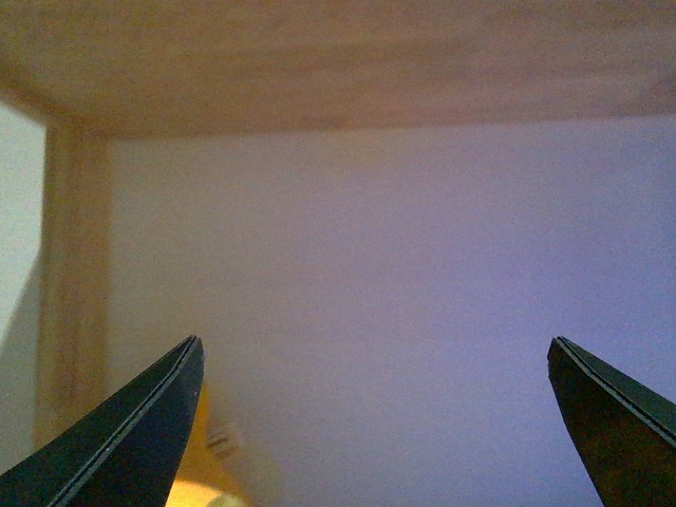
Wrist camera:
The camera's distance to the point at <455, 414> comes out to 40.1 cm.
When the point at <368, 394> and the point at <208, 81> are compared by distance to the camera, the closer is the point at <208, 81>.
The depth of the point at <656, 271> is 39.7 cm.
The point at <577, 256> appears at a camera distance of 40.2 cm.
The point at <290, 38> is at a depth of 25.5 cm.
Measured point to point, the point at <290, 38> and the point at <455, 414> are 35.0 cm apart.
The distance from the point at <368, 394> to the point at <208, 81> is 30.7 cm.
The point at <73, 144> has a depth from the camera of 37.4 cm.
